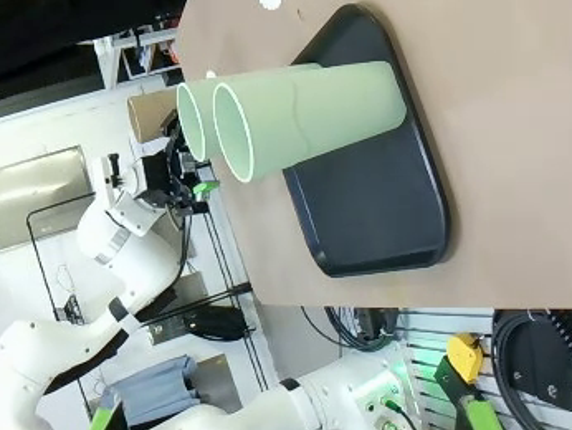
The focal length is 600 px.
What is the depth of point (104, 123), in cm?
418.1
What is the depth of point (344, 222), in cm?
72.2
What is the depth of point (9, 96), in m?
4.03
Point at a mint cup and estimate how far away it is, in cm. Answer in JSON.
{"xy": [283, 119], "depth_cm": 47.4}
